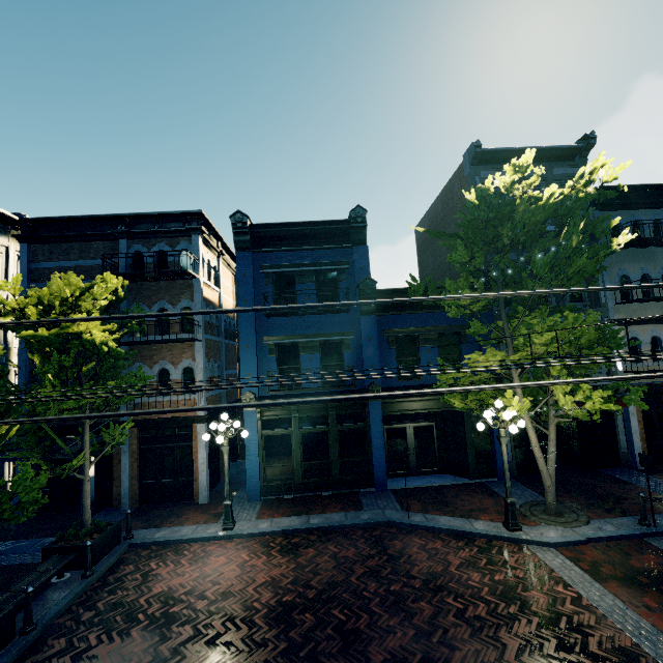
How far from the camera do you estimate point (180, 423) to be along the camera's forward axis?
44.0ft

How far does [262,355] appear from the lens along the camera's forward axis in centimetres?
1373

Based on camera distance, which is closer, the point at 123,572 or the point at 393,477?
the point at 123,572

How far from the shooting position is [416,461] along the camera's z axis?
14.4 metres

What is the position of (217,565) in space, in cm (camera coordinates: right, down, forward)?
(-313, 640, 908)

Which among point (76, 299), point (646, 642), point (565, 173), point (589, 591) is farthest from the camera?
point (565, 173)

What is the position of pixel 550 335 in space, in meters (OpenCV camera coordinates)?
(5.50, 0.09, 8.32)

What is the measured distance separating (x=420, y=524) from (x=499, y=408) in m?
4.33

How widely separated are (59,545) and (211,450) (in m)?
6.38

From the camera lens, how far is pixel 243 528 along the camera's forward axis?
10734mm

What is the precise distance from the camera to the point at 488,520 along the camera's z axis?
33.7 ft

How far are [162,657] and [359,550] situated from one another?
198 inches

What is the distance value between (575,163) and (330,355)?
14166mm

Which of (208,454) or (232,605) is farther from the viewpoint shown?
(208,454)

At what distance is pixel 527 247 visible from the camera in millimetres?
10789

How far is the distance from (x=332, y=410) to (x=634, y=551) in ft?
31.1

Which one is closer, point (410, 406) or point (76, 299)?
point (76, 299)

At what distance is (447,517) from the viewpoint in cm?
1059

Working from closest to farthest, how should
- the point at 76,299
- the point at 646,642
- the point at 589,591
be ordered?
the point at 646,642 < the point at 589,591 < the point at 76,299

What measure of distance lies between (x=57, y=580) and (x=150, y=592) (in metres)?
2.68

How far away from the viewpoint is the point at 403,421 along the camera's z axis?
14.5 m

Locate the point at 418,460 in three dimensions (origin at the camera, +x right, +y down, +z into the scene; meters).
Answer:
(3.77, 5.62, 14.45)

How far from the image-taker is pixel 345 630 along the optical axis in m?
6.59
